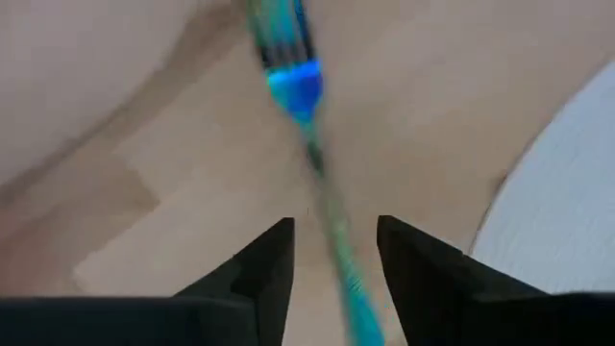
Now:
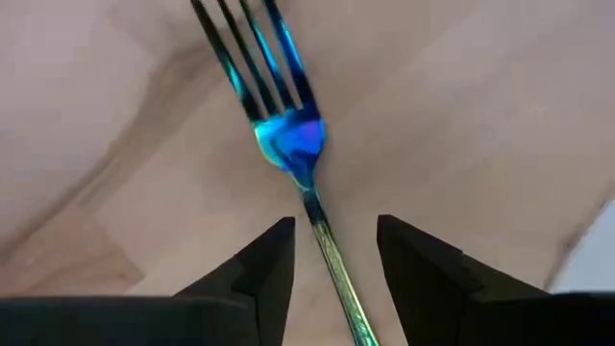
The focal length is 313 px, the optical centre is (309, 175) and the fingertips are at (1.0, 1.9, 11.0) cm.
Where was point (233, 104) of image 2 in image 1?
[253, 53]
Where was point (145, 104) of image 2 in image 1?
[178, 50]
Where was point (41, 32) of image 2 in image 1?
out of view
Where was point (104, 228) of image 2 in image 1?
[125, 157]
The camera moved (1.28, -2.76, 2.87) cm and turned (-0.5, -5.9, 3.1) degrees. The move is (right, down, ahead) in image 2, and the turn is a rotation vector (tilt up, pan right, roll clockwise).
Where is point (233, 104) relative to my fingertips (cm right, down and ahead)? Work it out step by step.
Same point in image 1: (253, 53)
Lens distortion: small
With the camera's turn undone = (253, 53) rotated by (0.5, 5.9, -3.1) degrees = (279, 54)
Parallax in y = 54 - 104 = -50 px
Pixels from centre = 54 - 175 = -121 px
Depth = (focal length * move down - pixels from centre * move ahead) / parallax = (313 * (-2.76) - (-121) * 2.87) / (-50) = (-863.88 - (-347.27)) / (-50) = -516.61 / (-50) = 10.3 cm
Right of the camera = (x - centre x) * depth / focal length = (233 - 309) * 10.3 / 313 = -2.5 cm
Down from the camera = (y - centre y) * depth / focal length = (104 - 175) * 10.3 / 313 = -2.3 cm
Offset = (right, down, depth) - fingertips = (-2.5, -2.3, 10.3) - (1.0, 1.9, 11.0) = (-3.5, -4.2, -0.7) cm
Would the fingertips close on that exact spot? no
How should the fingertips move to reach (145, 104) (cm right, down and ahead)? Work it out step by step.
Same point in image 1: (178, 50)
Lens distortion: small
With the camera's turn undone = (178, 50) rotated by (0.5, 5.9, -3.1) degrees = (208, 58)
Parallax in x = 208 - 145 = 63 px
Pixels from centre = 208 - 309 = -101 px
Depth = (focal length * move right - pixels from centre * move ahead) / parallax = (313 * 1.28 - (-101) * 2.87) / 63 = (400.64 - (-289.87)) / 63 = 690.51 / 63 = 11.0 cm
Right of the camera = (x - centre x) * depth / focal length = (145 - 309) * 11.0 / 313 = -5.8 cm
Down from the camera = (y - centre y) * depth / focal length = (104 - 175) * 11.0 / 313 = -2.5 cm
Offset = (right, down, depth) - fingertips = (-5.8, -2.5, 11.0) - (1.0, 1.9, 11.0) = (-6.8, -4.4, 0.0) cm
Would the fingertips close on that exact spot? no
